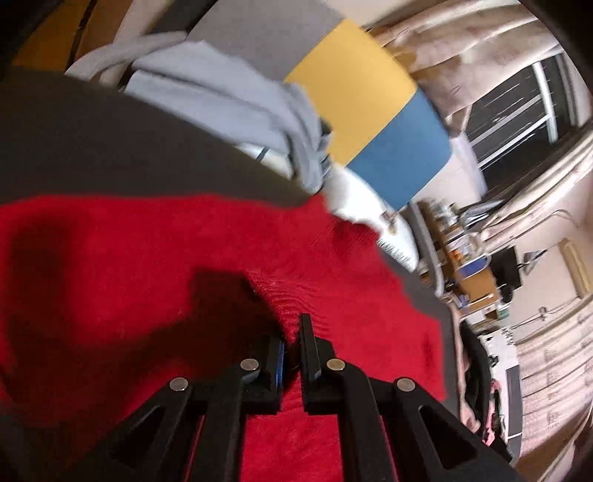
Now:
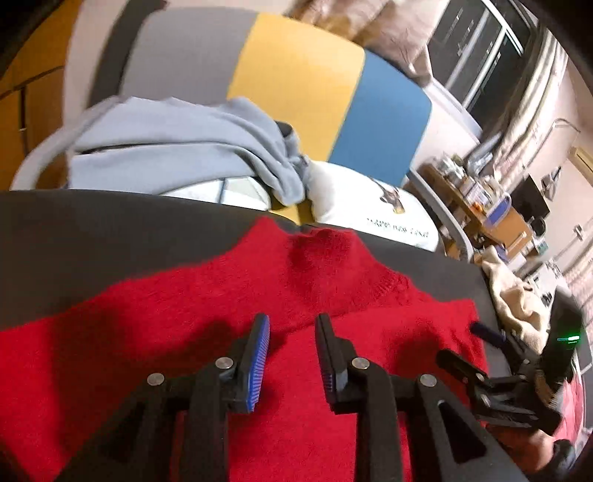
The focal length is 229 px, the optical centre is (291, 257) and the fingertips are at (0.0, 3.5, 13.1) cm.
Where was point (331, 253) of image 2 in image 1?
[356, 242]
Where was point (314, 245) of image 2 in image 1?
[348, 231]
